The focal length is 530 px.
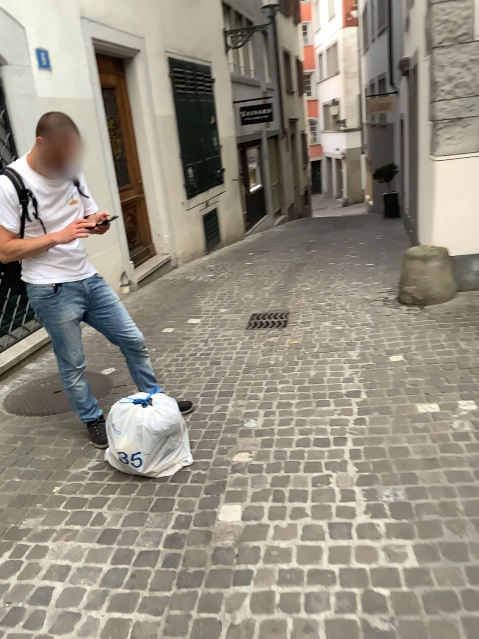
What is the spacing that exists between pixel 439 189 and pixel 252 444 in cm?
294

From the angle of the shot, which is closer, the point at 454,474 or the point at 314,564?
the point at 314,564

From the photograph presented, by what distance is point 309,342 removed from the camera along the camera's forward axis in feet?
13.5

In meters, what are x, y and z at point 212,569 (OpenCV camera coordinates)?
(-0.11, 0.93, 1.97)

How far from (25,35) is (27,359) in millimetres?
2696

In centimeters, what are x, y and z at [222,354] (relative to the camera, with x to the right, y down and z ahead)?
(-14, 28, 408)

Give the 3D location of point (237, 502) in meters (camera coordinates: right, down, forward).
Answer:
(-0.02, 0.81, 2.33)

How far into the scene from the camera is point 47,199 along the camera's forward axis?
252 centimetres

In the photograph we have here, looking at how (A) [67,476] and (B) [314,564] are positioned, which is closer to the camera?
(B) [314,564]

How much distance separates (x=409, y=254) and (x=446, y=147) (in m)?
0.93

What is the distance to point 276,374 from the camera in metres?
3.60

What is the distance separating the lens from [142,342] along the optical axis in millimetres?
2975

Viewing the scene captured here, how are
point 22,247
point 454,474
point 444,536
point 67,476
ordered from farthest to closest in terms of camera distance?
point 67,476
point 22,247
point 454,474
point 444,536

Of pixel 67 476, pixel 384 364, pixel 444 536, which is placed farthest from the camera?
pixel 384 364

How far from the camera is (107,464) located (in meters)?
2.70

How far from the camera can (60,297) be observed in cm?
262

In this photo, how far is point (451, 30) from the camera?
4266 mm

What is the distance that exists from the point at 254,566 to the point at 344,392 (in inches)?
57.3

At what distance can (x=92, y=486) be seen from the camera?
2.55m

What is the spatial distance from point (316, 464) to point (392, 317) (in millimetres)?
2184

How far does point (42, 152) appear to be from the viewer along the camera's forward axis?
2371 mm

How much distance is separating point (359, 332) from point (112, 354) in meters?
1.97

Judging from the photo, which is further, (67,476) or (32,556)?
(67,476)
